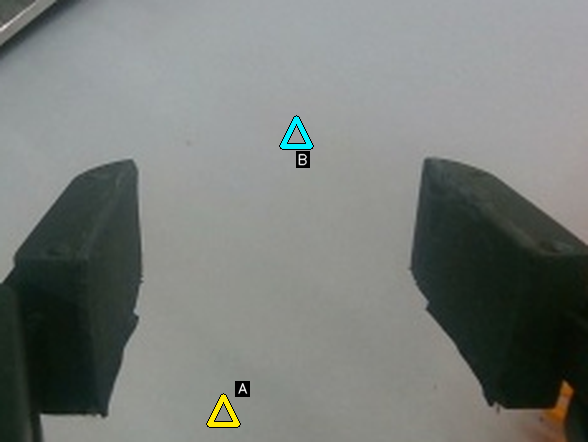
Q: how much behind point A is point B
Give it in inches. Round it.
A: about 2 inches
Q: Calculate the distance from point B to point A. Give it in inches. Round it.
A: about 5 inches
